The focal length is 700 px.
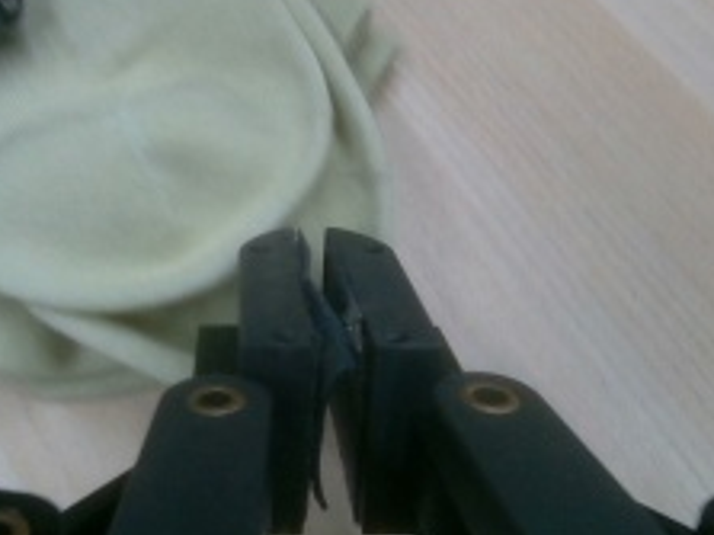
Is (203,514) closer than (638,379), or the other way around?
(203,514)

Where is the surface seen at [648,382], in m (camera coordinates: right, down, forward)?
(0.047, 0.019, 0.123)

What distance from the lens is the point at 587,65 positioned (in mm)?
148

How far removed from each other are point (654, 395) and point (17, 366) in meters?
0.106

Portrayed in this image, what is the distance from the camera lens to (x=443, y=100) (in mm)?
144

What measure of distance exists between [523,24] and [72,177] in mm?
99

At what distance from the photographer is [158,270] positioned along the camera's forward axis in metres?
0.094

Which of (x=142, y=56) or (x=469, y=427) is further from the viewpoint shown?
(x=142, y=56)

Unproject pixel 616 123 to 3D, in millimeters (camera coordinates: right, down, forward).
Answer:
(49, -28, 143)

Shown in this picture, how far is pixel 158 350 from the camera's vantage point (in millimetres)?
95

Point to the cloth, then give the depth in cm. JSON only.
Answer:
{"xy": [126, 158], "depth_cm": 10.9}

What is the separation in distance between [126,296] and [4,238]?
2.8 cm

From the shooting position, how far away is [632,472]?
0.384ft

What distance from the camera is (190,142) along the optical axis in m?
0.107

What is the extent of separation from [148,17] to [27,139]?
3.3 centimetres

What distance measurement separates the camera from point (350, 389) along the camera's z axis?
0.075 m

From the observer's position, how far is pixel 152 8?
5.07 inches

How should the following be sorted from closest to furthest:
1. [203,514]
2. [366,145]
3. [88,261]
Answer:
1. [203,514]
2. [88,261]
3. [366,145]
